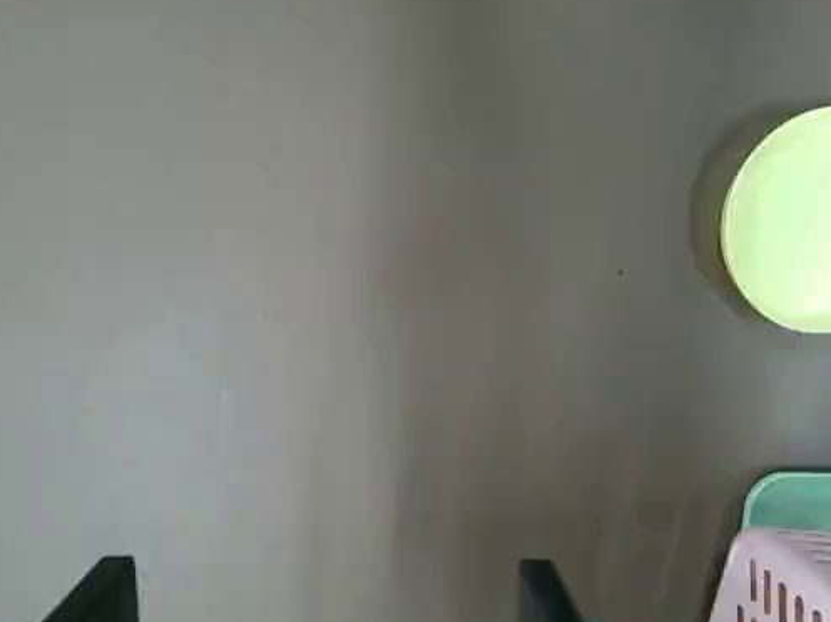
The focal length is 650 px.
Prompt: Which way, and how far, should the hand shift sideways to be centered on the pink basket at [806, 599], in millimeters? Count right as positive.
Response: 278

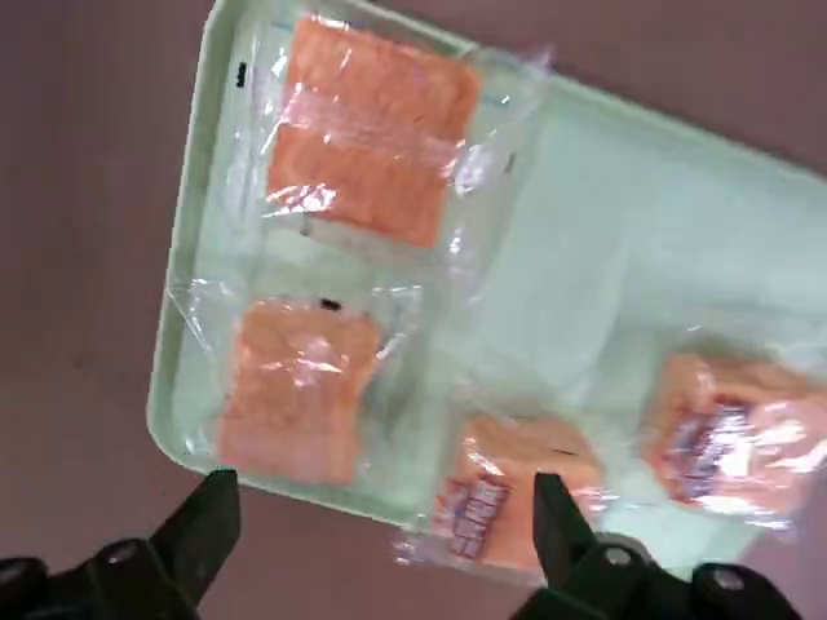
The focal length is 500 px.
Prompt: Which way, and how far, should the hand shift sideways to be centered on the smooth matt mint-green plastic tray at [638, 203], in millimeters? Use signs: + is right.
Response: 117

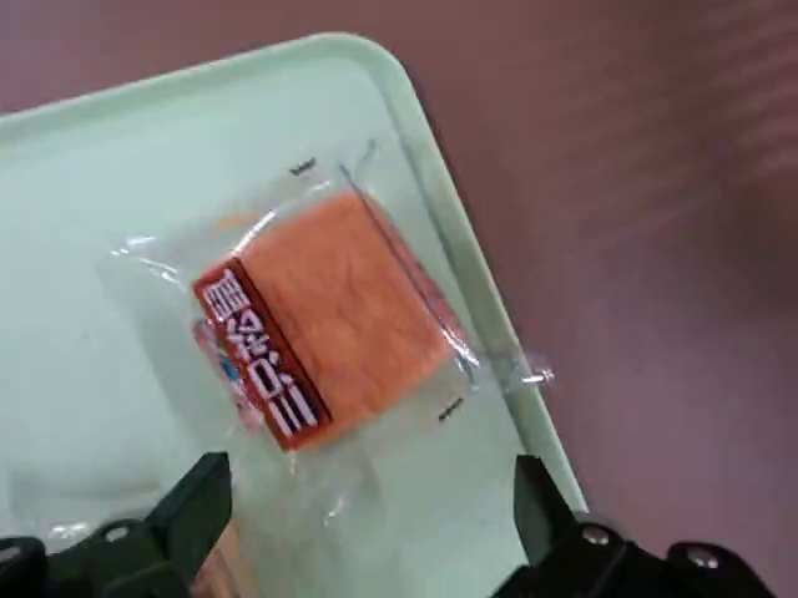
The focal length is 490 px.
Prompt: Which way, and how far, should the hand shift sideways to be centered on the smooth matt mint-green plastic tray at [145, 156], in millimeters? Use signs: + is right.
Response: -106

